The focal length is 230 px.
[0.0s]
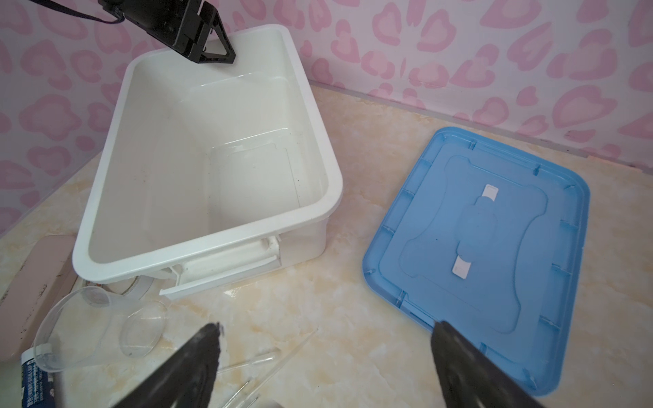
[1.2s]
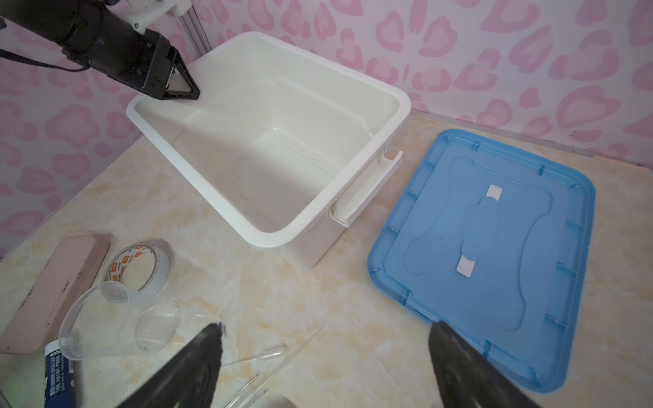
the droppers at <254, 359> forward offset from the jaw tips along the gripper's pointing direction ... 123 mm.
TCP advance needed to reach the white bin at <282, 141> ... 406 mm.
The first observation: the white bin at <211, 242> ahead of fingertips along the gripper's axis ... 111 mm.
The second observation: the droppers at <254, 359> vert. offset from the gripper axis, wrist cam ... Down by 218 mm.
